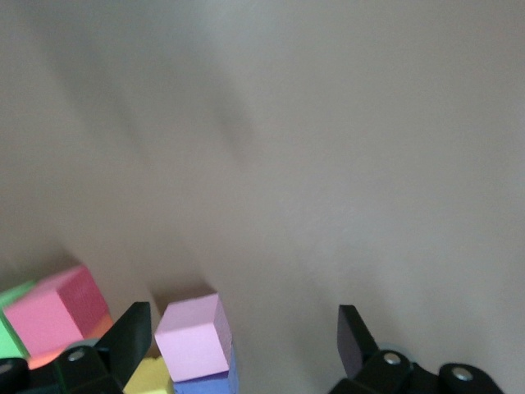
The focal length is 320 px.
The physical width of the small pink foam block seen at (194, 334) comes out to 8.4 cm.
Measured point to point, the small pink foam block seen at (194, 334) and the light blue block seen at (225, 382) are 6.5 cm apart.
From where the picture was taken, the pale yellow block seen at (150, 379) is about 36.7 cm away.
